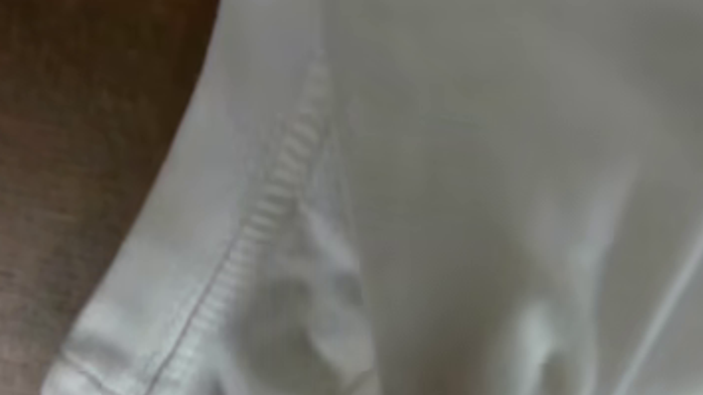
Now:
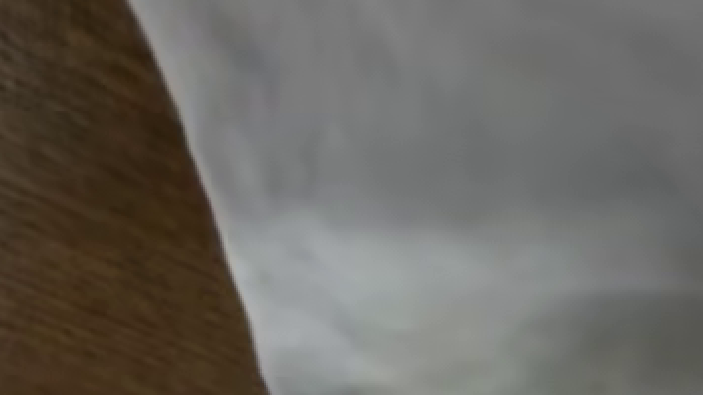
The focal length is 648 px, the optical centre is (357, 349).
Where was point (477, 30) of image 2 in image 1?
out of view
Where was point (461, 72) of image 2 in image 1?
out of view
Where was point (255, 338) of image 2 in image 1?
out of view
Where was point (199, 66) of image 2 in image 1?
out of view
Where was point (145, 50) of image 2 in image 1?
out of view
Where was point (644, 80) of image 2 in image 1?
out of view
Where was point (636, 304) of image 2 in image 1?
out of view
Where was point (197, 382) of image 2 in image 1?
out of view
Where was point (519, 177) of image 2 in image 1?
out of view
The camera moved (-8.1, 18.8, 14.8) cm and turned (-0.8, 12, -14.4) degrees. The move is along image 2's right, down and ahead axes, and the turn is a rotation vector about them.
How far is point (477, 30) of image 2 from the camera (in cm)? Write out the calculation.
Same point in image 1: out of view, so can't triangulate
Depth: about 7.0 cm
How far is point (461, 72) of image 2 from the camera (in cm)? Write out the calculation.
Same point in image 1: out of view, so can't triangulate
Depth: about 7.2 cm
